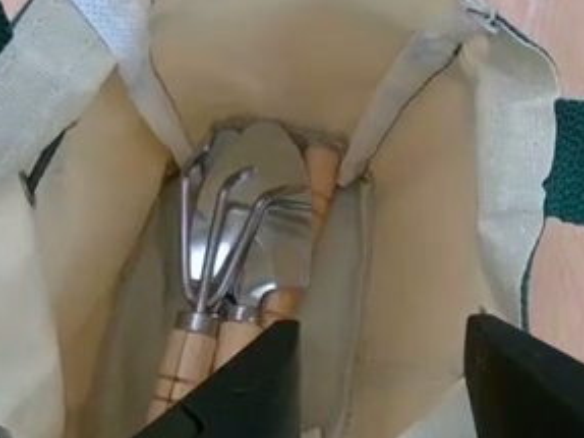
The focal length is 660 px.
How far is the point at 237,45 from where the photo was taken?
19.7cm

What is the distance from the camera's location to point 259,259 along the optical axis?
0.239m

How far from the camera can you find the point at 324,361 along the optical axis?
252mm

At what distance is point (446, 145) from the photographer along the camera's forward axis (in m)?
0.182

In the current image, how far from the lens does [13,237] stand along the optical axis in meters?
0.141

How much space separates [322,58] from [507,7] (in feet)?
0.444

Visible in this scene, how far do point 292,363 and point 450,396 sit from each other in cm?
5.8

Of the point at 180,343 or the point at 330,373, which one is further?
the point at 330,373

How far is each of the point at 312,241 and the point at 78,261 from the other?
94 millimetres

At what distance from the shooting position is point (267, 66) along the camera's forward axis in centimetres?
21.2

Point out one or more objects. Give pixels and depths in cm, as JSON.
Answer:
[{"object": "trowel", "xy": [261, 157], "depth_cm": 24.8}, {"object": "mini rake", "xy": [198, 322], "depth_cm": 22.5}]

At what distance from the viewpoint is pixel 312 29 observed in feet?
0.610

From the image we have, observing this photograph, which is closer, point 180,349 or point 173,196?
point 180,349

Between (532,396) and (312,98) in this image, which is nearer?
(532,396)

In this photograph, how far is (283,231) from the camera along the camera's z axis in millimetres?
245

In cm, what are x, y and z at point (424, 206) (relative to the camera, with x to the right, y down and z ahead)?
(4.1, -0.4, 20.1)

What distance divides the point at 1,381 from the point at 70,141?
0.056 meters

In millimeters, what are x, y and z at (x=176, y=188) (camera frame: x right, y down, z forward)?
(-43, -11, 248)
